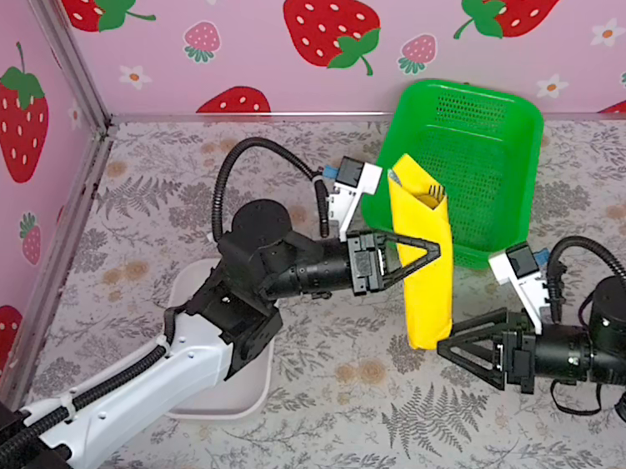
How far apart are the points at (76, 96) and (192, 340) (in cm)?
81.3
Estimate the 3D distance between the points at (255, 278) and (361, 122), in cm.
69.1
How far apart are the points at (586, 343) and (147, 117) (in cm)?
96.8
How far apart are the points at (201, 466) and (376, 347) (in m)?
0.29
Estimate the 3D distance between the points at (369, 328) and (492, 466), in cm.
25.9
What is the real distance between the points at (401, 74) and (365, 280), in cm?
66.8
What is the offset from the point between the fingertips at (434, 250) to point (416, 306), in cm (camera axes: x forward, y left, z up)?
-0.8, 2.1, -6.0
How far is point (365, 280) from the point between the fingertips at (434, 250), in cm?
9.9
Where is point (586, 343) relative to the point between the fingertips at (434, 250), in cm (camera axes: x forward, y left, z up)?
-4.9, -15.0, -9.0
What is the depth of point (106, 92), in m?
1.23
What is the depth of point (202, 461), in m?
0.83
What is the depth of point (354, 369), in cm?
90.6
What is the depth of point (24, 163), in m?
1.01
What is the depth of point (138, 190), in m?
1.13
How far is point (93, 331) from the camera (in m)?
0.95
